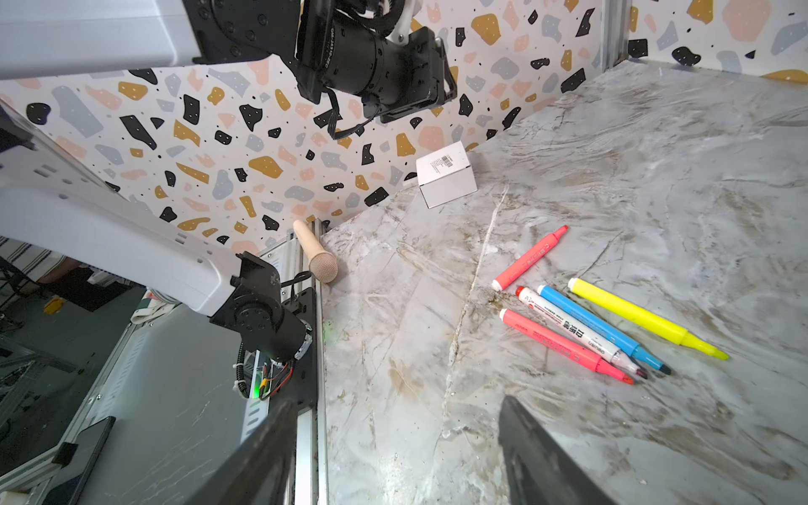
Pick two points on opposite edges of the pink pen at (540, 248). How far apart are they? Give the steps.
True size ≈ 12.2 cm
Edge pixels: (494, 289), (567, 226)
Size in pixels = √((567 - 494)² + (289 - 226)²) = 96 px
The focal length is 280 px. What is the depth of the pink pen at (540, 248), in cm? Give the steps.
Depth = focal length · true size / size in pixels = 280 · 12.2 / 96 = 35.6 cm
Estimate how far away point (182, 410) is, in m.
0.450
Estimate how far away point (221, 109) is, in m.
0.512
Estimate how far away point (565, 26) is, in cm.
55.9
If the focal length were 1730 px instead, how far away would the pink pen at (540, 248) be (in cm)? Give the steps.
Depth = focal length · true size / size in pixels = 1730 · 12.2 / 96 = 219.9 cm
